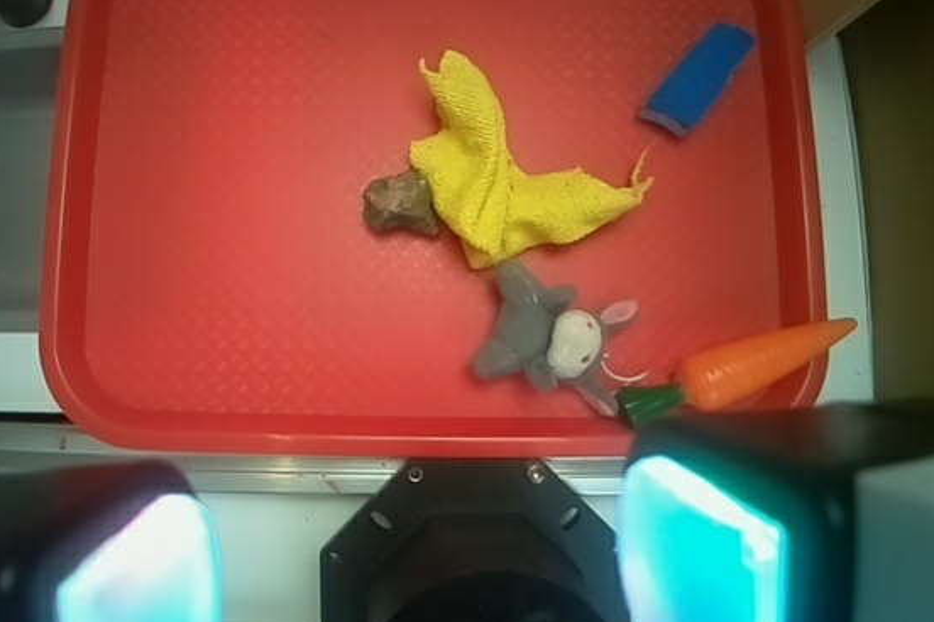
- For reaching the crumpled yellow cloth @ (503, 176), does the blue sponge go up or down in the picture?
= down
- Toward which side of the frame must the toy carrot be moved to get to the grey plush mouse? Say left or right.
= left
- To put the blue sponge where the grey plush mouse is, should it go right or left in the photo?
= left
